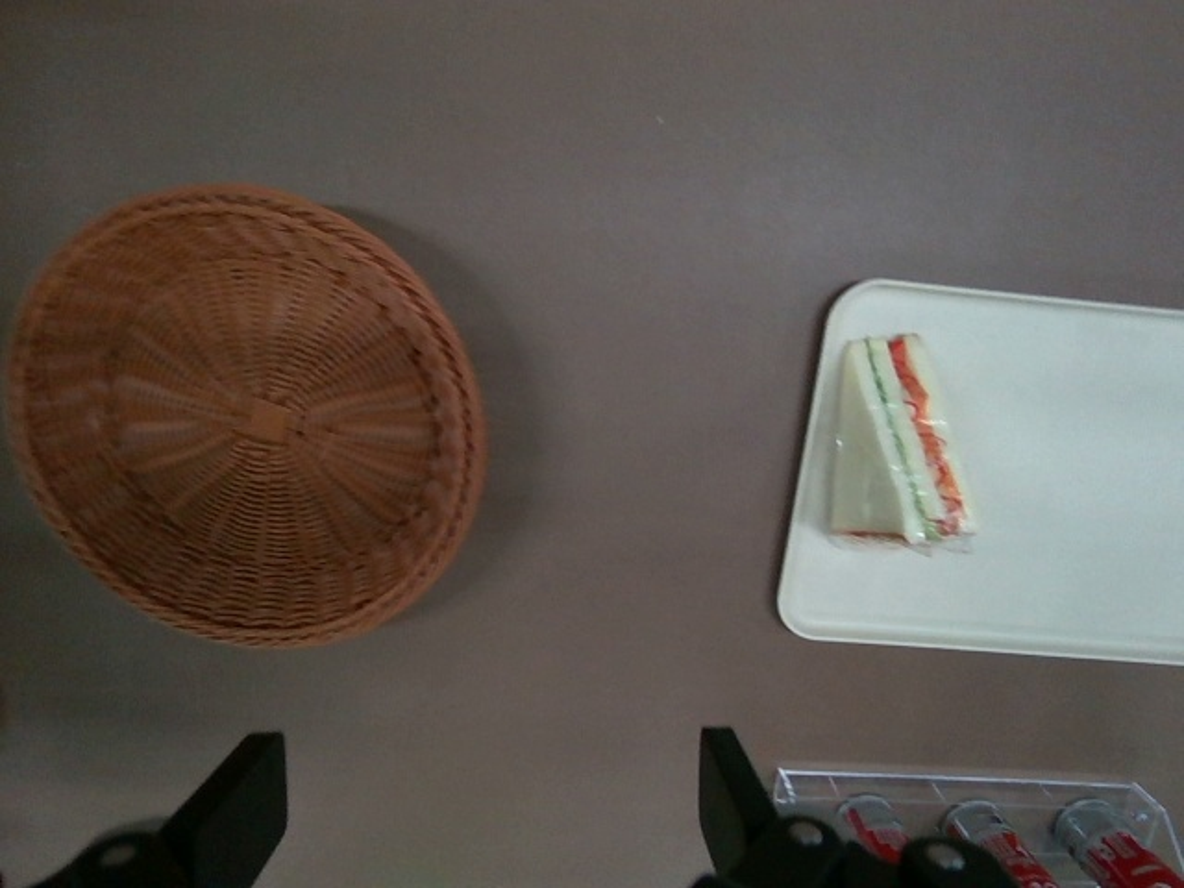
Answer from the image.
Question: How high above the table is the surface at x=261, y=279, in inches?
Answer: 0.6 inches

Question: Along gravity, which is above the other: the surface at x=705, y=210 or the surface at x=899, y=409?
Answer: The surface at x=899, y=409

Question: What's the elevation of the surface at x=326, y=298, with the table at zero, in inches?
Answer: 0.7 inches

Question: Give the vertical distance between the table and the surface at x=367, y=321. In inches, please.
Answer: 0.7 inches

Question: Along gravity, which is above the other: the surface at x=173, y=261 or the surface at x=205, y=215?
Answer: The surface at x=205, y=215

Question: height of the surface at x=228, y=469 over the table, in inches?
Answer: 0.6 inches

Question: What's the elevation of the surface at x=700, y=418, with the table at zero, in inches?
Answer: 0.0 inches

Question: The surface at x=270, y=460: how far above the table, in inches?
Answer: 0.6 inches

